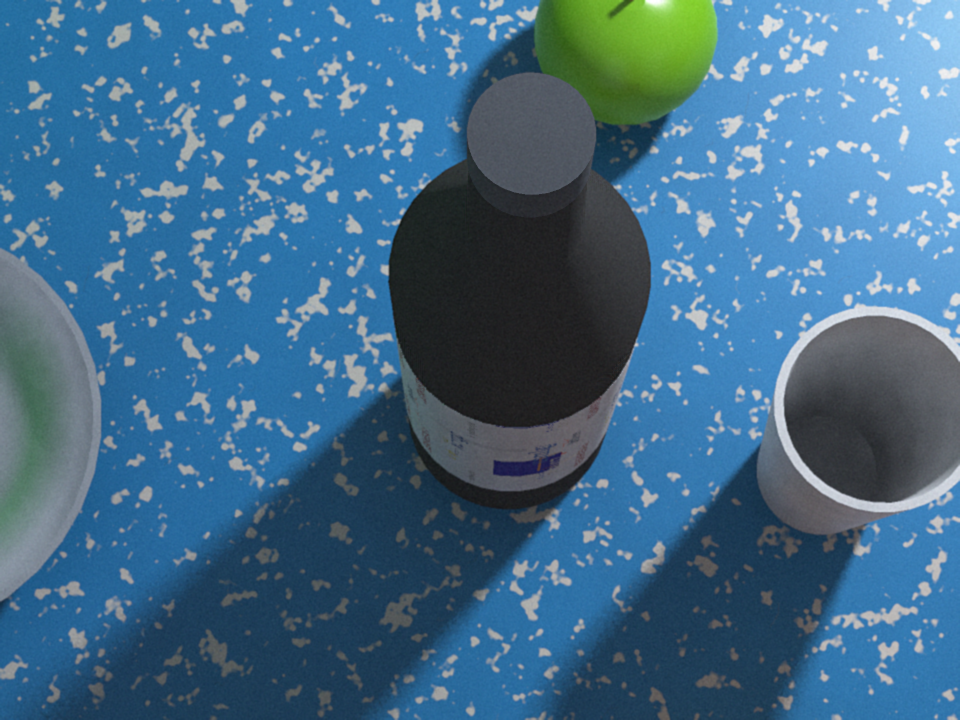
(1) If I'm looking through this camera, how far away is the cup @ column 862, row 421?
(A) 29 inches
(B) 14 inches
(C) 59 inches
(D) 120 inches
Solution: (A)
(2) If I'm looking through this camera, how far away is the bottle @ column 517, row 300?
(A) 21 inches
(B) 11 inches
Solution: (A)
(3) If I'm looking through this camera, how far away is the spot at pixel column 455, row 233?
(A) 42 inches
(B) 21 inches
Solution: (B)
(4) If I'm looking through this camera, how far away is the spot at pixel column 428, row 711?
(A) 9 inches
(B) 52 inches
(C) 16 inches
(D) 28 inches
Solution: (D)
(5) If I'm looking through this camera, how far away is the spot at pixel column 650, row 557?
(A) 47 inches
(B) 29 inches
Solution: (B)
